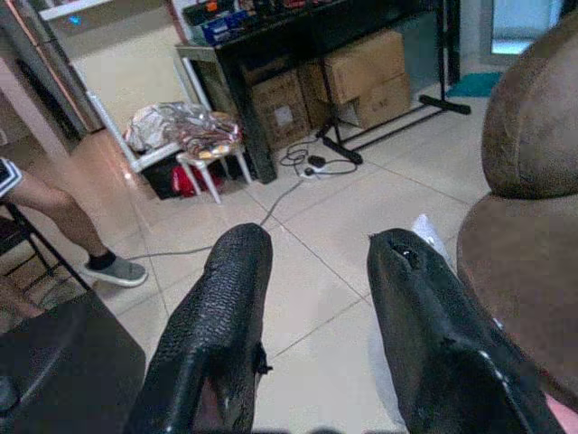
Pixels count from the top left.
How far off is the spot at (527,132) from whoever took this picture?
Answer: around 0.671m
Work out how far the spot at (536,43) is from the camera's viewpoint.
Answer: around 0.698m
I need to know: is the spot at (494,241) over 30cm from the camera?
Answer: yep
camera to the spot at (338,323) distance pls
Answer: around 1.089m
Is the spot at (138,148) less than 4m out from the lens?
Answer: yep
